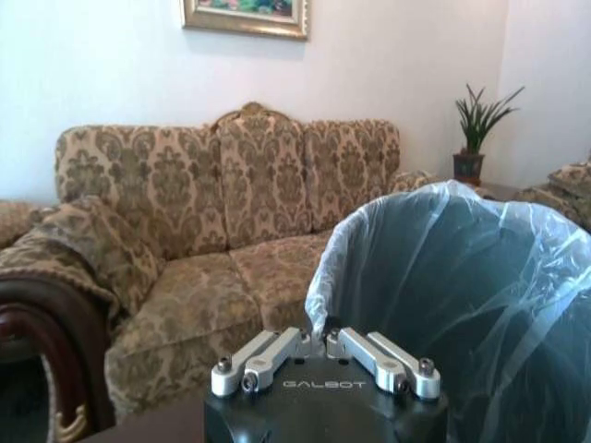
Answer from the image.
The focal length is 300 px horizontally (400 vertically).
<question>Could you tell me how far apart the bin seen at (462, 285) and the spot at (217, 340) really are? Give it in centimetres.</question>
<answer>Around 99.5 cm.</answer>
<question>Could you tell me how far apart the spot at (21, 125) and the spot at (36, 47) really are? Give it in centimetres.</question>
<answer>Around 30.5 cm.</answer>
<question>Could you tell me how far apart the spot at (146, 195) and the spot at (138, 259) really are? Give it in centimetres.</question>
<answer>Around 37.2 cm.</answer>
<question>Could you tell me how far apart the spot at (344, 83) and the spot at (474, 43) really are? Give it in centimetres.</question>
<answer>Around 147.7 cm.</answer>
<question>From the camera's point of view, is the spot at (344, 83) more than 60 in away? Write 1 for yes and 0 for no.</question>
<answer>1</answer>
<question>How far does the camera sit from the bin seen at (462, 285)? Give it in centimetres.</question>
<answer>26.4 cm from the camera.</answer>
